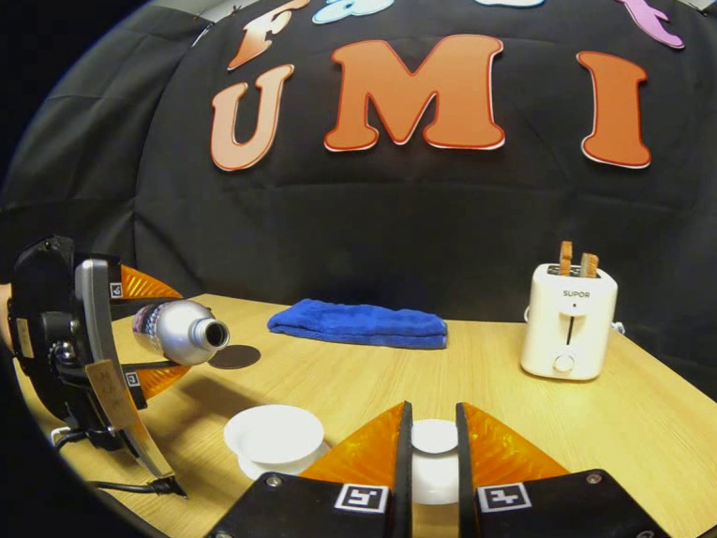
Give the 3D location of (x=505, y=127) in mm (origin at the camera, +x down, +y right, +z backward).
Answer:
(-315, 263, -465)

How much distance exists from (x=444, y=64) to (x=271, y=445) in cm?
72.7

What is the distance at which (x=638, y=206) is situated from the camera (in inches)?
14.91

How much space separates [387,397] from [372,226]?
0.415m

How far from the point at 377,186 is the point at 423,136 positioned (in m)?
0.154

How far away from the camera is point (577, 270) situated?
39.6 cm

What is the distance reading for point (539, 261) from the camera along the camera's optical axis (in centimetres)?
52.4

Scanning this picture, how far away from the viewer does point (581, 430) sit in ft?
0.705

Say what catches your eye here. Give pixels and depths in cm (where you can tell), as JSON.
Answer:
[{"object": "folded blue towel", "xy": [359, 322], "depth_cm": 59.7}, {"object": "toaster", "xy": [568, 321], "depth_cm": 31.2}, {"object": "dark round coaster", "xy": [233, 358], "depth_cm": 49.2}, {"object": "lid", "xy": [434, 437]}, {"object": "white teacup", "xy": [273, 433], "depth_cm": 20.5}]

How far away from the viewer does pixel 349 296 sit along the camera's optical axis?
732 mm

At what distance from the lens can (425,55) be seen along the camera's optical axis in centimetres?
48.1

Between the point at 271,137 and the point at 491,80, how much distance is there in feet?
1.760

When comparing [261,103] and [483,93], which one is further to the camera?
[261,103]

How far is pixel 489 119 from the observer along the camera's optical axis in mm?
473

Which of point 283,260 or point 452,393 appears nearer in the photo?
point 452,393

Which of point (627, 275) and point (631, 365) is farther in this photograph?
point (627, 275)

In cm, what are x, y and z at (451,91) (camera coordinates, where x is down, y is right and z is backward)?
(-40.8, 16.0, -48.6)

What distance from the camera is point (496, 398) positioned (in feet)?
1.076
